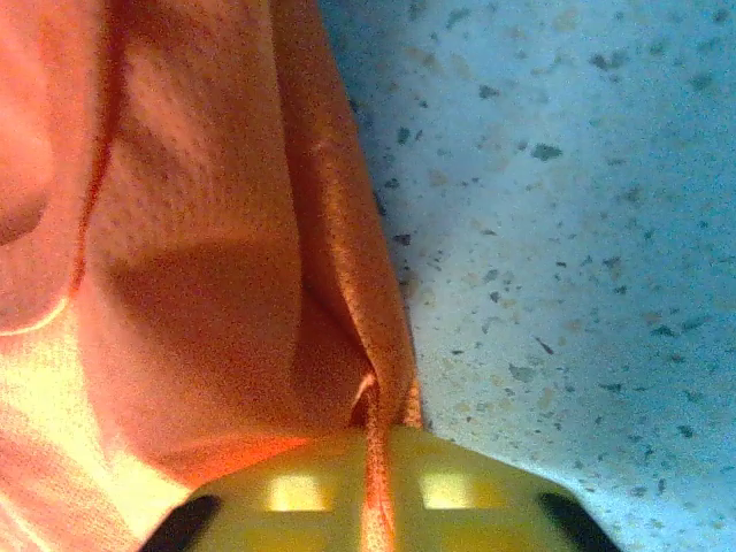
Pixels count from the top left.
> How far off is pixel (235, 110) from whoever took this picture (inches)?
2.6 inches
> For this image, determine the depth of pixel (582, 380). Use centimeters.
7.7 centimeters
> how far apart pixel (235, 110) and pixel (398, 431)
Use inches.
2.4 inches
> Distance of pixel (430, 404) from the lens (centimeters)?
9.2 centimeters
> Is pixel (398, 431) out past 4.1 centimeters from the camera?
Yes
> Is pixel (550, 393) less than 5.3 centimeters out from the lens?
No
